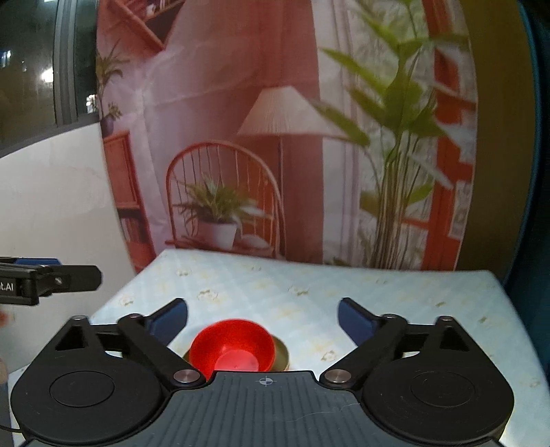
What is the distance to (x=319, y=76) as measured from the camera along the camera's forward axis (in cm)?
50.7

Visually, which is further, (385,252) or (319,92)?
(385,252)

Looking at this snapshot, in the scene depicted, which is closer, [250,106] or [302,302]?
[302,302]

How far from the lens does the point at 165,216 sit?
0.885m

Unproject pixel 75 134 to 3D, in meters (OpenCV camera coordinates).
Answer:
(-0.842, -0.473, 0.847)

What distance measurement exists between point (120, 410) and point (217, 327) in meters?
0.347

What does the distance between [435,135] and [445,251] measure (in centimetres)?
30.0

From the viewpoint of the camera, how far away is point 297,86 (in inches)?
21.15

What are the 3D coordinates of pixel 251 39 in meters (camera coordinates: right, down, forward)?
(-0.034, -0.519, 0.512)

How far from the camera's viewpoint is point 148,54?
618 millimetres

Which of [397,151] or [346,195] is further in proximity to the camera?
[346,195]

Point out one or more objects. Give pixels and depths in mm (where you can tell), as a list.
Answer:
- red bowl (232, 349): 380 mm
- white wall panel (52, 206): 853 mm
- olive-gold plate (281, 354)
- table (395, 303): 479 mm
- printed backdrop (275, 138): 620 mm

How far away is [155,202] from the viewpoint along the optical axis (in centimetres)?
87.4

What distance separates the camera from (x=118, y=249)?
115.1cm

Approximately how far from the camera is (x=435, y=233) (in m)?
0.557

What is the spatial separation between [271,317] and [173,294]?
24.9 cm

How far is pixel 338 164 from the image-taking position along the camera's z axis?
594 millimetres

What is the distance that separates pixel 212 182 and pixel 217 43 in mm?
419
